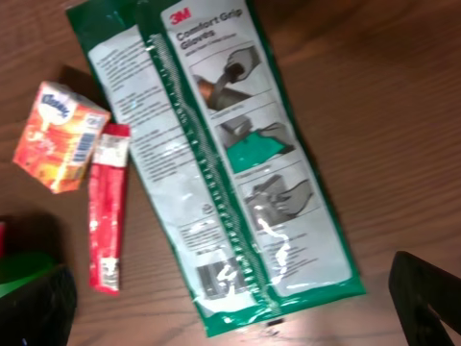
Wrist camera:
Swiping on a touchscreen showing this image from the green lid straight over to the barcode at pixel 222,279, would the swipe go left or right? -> right
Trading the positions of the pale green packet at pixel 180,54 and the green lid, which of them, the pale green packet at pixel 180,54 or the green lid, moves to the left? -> the pale green packet
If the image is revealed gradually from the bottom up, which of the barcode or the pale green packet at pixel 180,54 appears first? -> the barcode
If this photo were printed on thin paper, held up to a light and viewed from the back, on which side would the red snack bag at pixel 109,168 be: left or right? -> right
